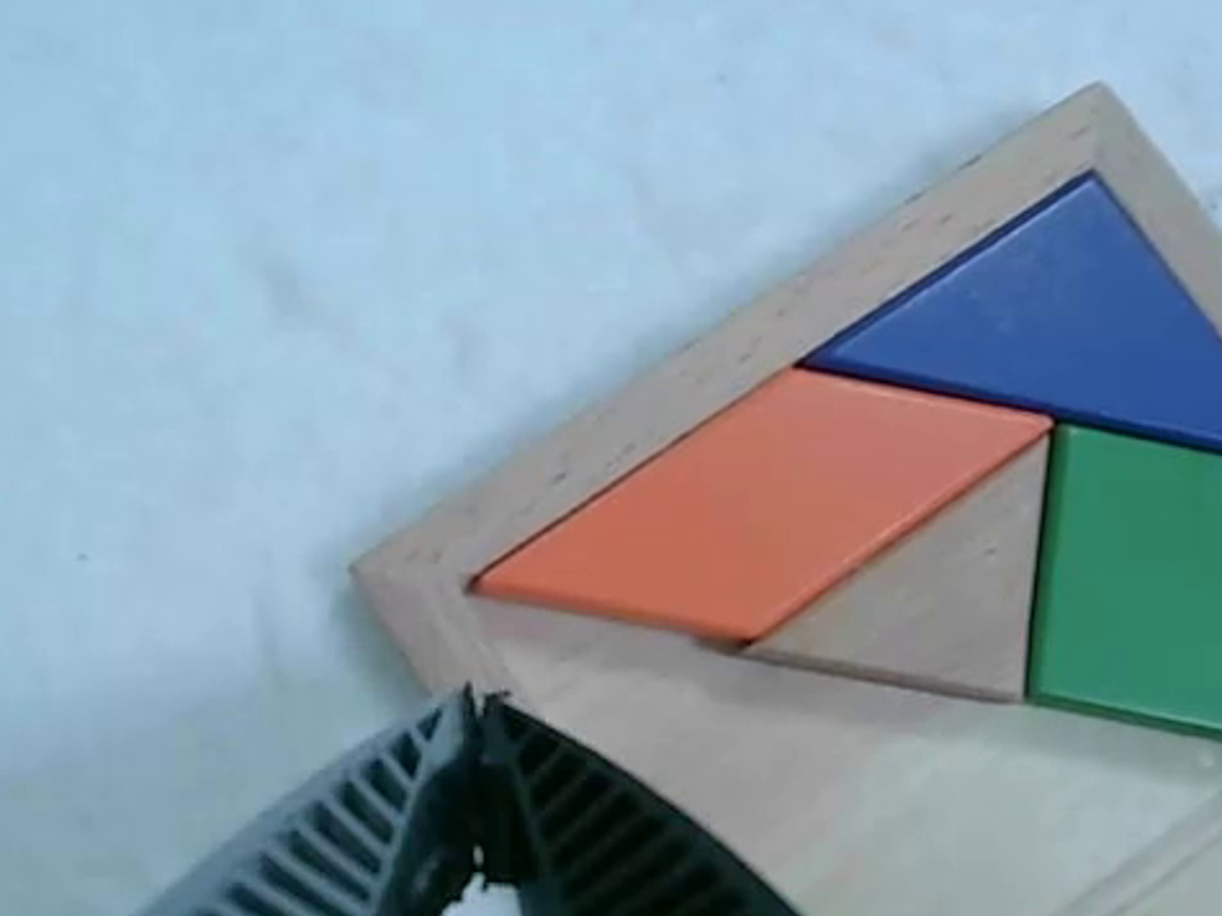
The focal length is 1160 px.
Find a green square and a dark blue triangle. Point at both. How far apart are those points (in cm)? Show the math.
Green square: at (1176, 580), depth ≈ 14.3 cm
Dark blue triangle: at (1074, 320), depth ≈ 14.9 cm
Gap across the image ≈ 3.4 cm
Depth gap = 14.9 - 14.3 = 0.6 cm
Straight-line distance = √(gap across the image² + depth gap²) = √(3.4² + 0.6²) = 3.5 cm
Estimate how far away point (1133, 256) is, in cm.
15.1
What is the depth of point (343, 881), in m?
0.10
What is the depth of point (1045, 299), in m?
0.15
